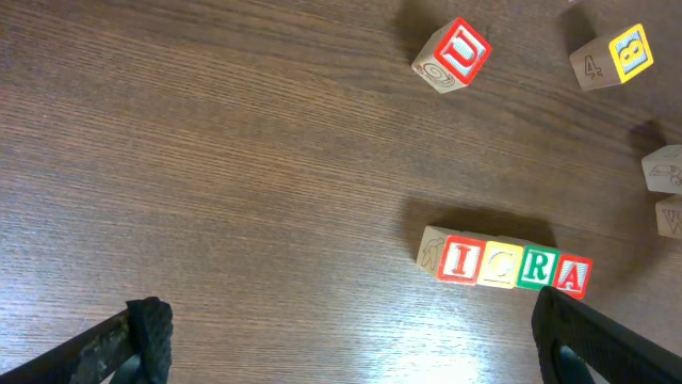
The distance from the camera to the cube near (662, 164) is 0.272 meters.
Horizontally, the block near (453, 54) is offset from the gripper to the right.
Along the tool axis, the block near (453, 54) sits beyond the tool tip by 0.152 meters.
For alignment with the cube near (662, 164), the direction of travel is right.
In the wrist camera image, the vertical offset of the block near (453, 54) from the gripper's pointing line is 0.056 meters up.
